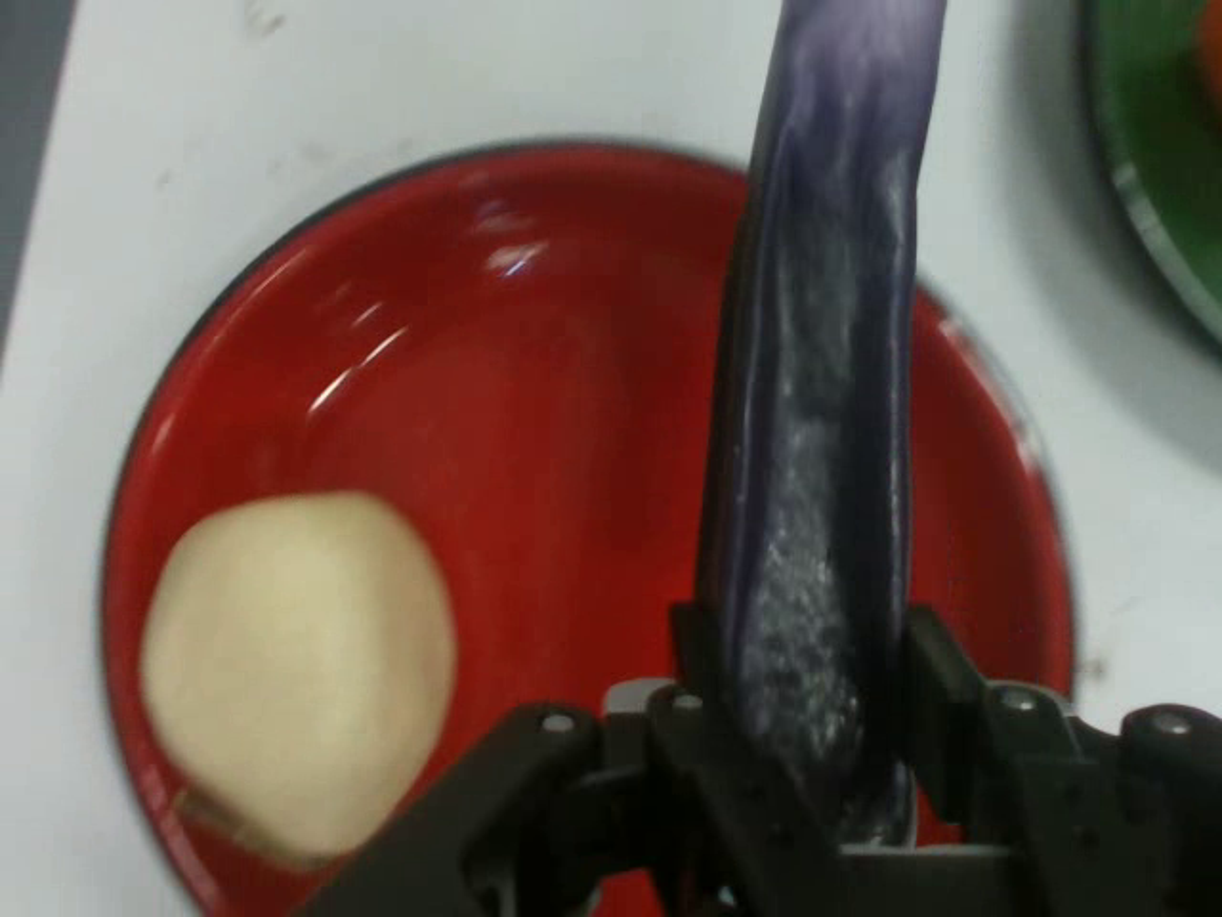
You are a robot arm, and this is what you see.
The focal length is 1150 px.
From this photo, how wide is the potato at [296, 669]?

0.073 metres

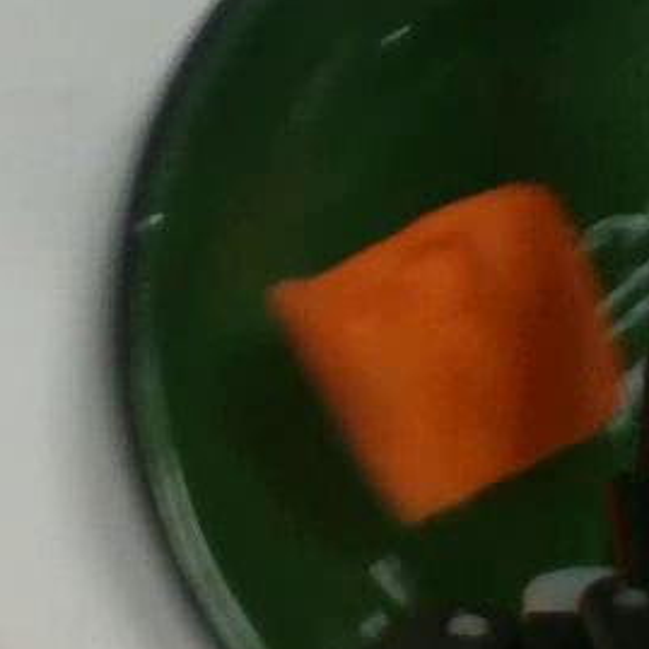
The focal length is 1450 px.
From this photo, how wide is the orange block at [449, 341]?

0.051 metres

